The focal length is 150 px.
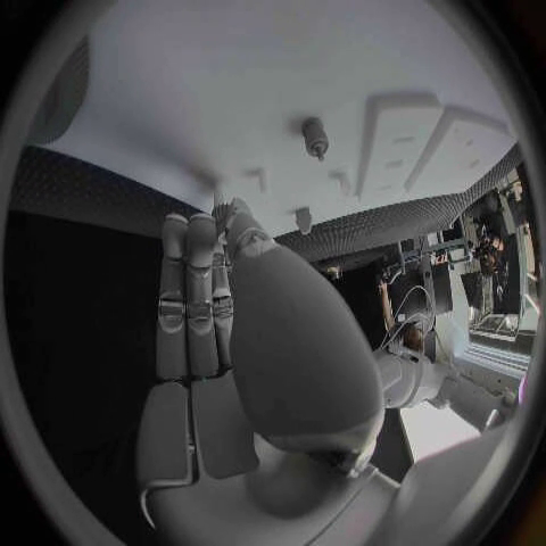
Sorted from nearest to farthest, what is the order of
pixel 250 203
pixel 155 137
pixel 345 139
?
pixel 155 137, pixel 345 139, pixel 250 203

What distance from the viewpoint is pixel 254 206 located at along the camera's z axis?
163 millimetres

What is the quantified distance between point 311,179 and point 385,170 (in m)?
0.071

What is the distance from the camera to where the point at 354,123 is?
0.072 m

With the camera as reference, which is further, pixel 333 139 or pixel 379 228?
pixel 379 228

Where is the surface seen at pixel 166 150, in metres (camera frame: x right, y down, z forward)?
(-0.065, -0.062, 0.073)

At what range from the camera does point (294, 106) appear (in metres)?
0.064

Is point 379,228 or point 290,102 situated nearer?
point 290,102

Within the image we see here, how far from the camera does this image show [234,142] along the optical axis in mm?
83

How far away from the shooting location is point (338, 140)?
8.6cm

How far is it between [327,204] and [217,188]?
131 millimetres

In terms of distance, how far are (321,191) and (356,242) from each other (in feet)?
1.112

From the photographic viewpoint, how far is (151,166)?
3.14 inches

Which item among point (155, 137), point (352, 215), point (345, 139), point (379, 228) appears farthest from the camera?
point (379, 228)

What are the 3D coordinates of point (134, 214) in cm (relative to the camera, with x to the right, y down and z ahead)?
(-14.5, -5.1, 12.4)

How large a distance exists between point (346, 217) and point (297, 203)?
0.379 ft

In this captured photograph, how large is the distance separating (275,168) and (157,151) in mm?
88

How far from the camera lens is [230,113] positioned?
6.4 centimetres

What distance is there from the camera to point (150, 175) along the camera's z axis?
0.087 meters

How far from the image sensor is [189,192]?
4.71 inches

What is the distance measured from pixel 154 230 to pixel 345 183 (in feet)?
0.756

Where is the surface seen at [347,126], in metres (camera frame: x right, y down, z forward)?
(0.051, -0.075, 0.075)

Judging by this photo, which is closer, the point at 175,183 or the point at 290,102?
the point at 290,102
